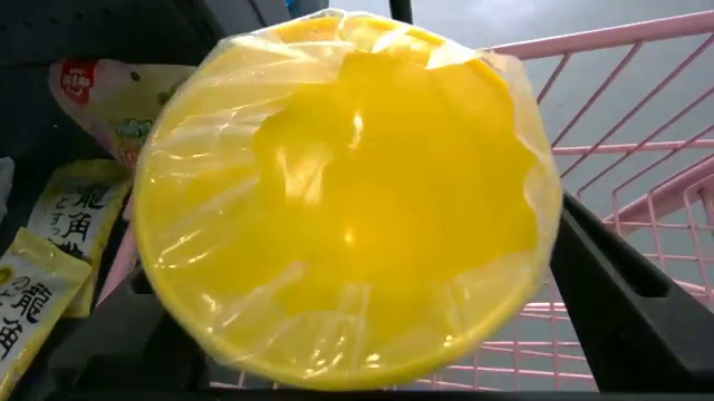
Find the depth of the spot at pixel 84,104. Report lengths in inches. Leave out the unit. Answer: 11.0
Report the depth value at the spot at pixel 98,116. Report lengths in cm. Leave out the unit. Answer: 28.2
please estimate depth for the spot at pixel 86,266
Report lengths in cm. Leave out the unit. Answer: 39.8
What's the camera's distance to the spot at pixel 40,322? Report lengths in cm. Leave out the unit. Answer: 37.6
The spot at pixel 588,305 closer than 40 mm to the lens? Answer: no
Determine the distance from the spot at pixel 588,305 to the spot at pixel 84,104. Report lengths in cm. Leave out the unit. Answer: 34.2
